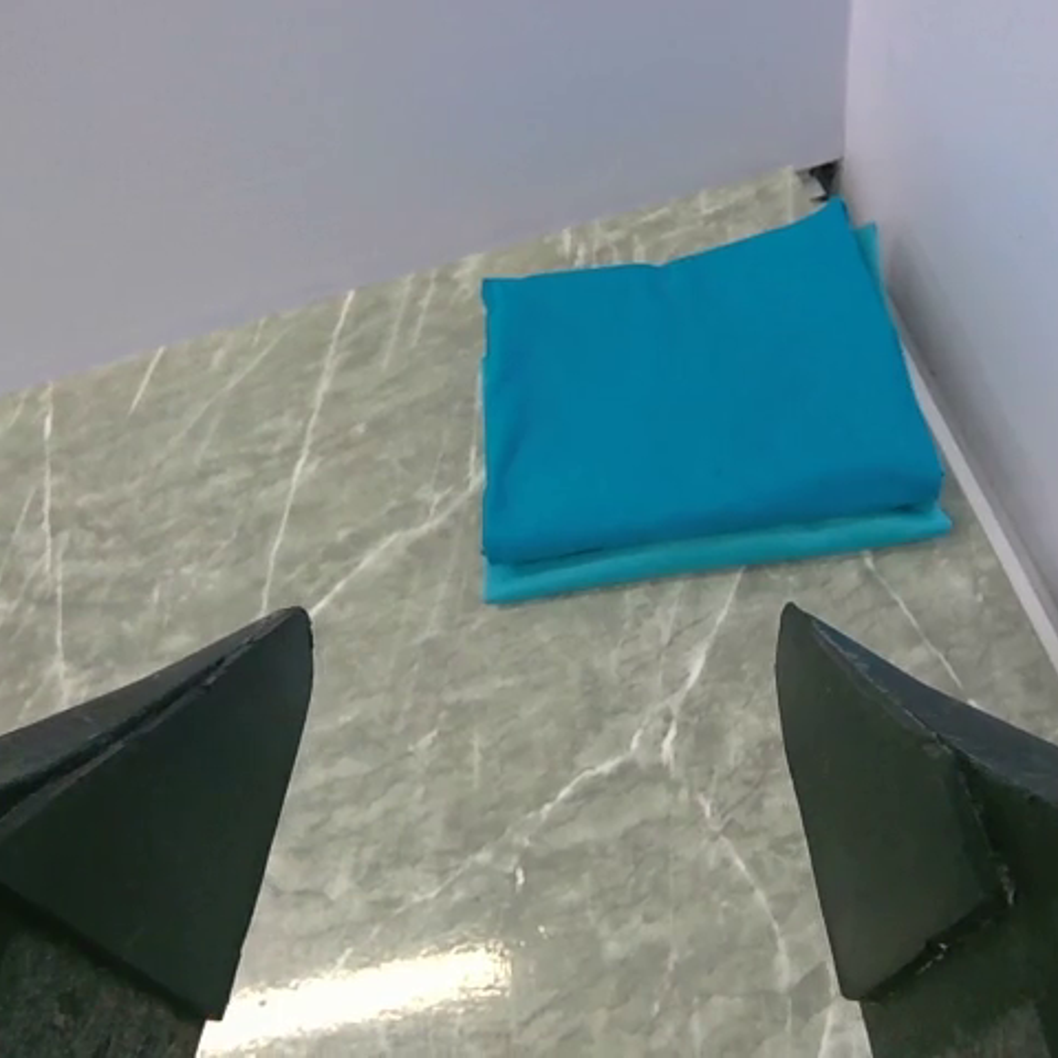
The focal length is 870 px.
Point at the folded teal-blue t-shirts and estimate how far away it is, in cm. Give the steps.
Location: (686, 397)
Opposite edges: (484, 429), (907, 364)
Span in pixels = √((907 - 484)² + (429 - 364)²) = 428 px
Real span ≈ 22.4 cm
Distance from the camera = focal length · real span / span in pixels = 870 · 22.4 / 428 = 45.5 cm
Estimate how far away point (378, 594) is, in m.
0.490
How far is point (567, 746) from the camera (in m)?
0.423
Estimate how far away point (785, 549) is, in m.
0.437
